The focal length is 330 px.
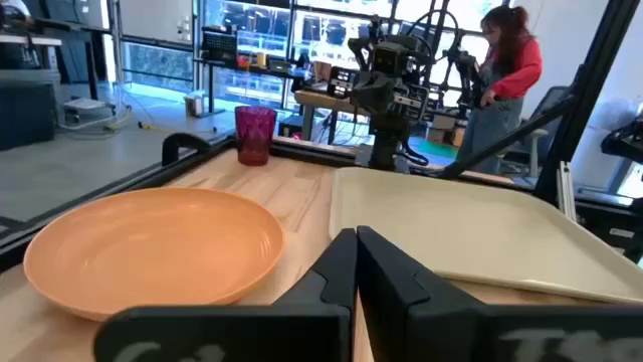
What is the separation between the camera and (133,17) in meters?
4.195

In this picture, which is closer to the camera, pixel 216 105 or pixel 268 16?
pixel 268 16

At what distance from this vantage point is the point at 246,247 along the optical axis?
1.315ft

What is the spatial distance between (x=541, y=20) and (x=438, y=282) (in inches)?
173.28

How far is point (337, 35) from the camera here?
386.9cm

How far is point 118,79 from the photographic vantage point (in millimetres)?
4198

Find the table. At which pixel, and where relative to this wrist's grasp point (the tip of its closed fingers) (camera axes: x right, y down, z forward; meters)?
[306,199], offset (-0.041, 0.007, 0.457)

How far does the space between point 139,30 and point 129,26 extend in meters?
0.142

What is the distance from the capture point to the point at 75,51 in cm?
370.3

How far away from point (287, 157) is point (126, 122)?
11.872 ft

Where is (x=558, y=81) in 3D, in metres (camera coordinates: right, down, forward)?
(2.534, -1.111, 3.497)

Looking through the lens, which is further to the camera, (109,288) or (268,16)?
(268,16)

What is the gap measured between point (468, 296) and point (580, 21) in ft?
14.773

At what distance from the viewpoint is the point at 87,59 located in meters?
3.782

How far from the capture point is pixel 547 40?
3442 millimetres

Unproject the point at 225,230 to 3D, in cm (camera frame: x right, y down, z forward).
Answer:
(-13.3, 6.2, 43.4)

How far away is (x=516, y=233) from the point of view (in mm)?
560
